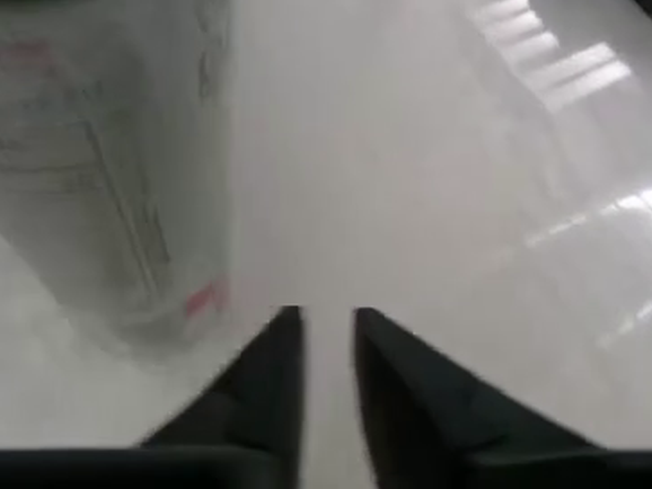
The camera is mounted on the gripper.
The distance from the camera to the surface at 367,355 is 9.2 centimeters.
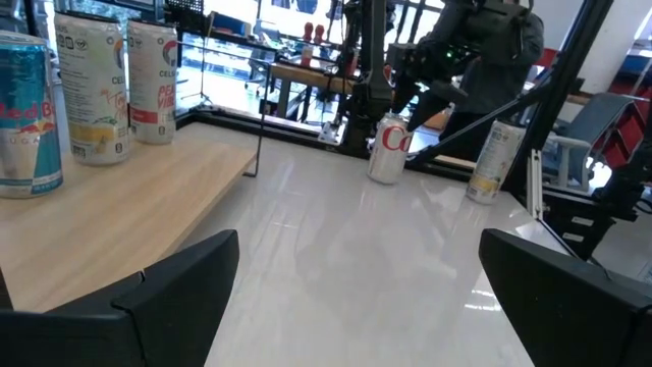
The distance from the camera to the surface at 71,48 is 32.6 centimeters.
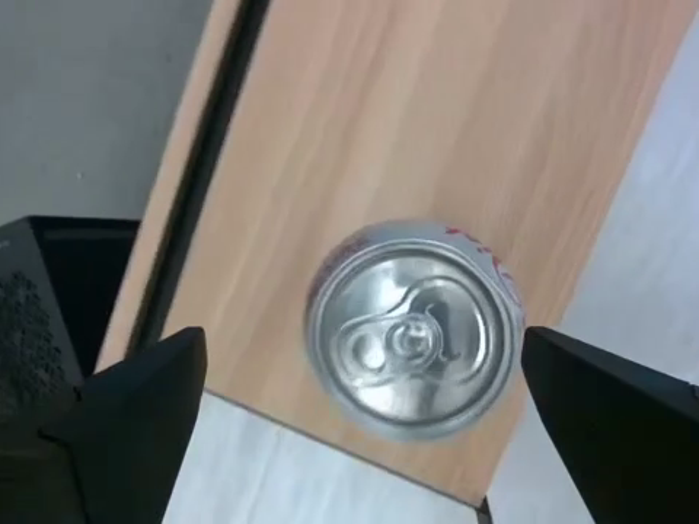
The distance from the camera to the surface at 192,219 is 27.8 centimeters.
